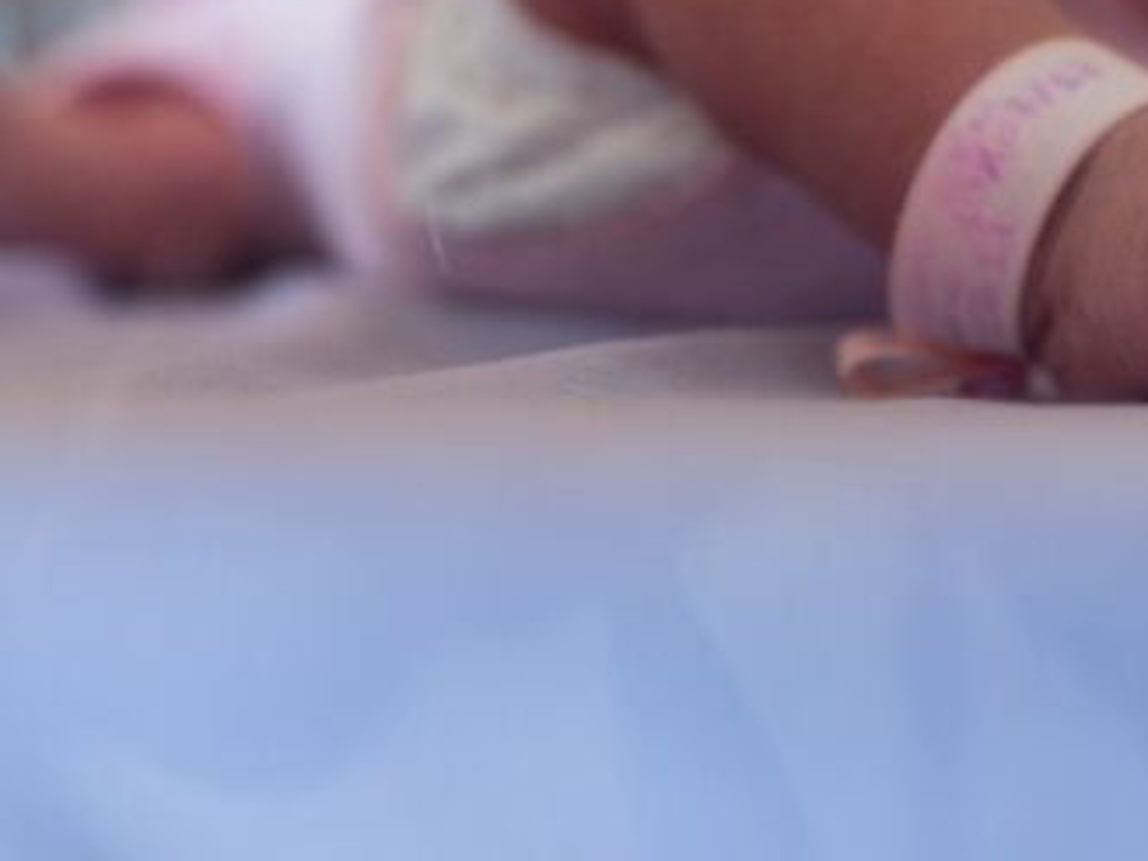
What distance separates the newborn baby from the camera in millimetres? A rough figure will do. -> About 427 mm from the camera.
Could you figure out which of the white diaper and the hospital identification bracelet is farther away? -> The white diaper is further.
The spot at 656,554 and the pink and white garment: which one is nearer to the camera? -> The spot at 656,554 is nearer the lens.
